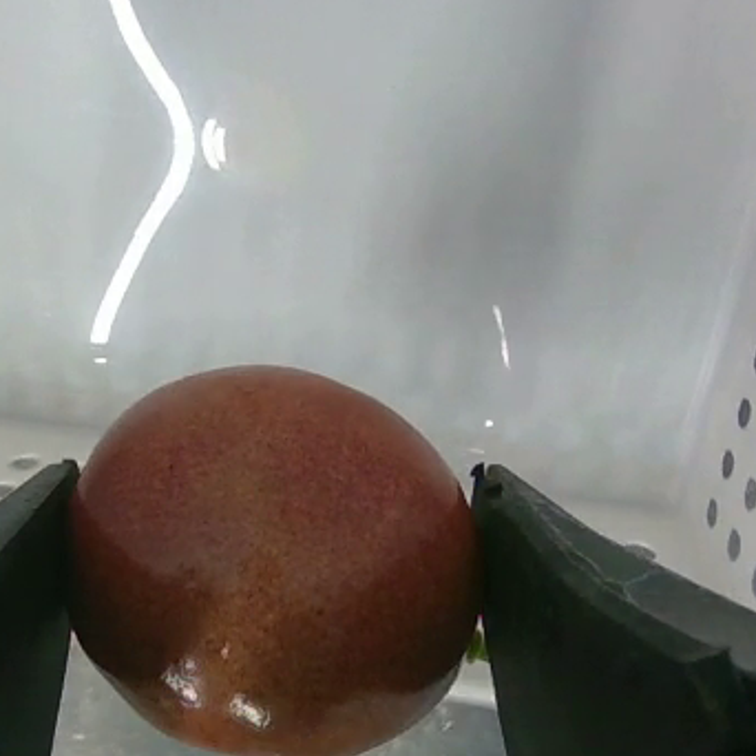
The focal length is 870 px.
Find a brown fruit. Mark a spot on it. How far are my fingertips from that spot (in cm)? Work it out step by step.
Where the fingertips would meet: pixel (278, 476), depth ≈ 14.9 cm
Brown fruit: pixel (277, 564), depth ≈ 11.1 cm
Ahead = object depth − fingertip depth = 11.1 − 14.9 = -3.8 cm
Right of the fingertips ≈ 0.0 cm
Down from the fingertips ≈ 0.7 cm
Total distance = √(ahead² + right² + down²) = √((-3.8)² + 0.0² + 0.7²) = 3.9 cm
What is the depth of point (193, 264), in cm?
24.8
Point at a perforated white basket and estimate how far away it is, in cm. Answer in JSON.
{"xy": [522, 142], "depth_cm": 22.0}
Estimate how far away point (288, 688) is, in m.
0.111
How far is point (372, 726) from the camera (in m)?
0.116
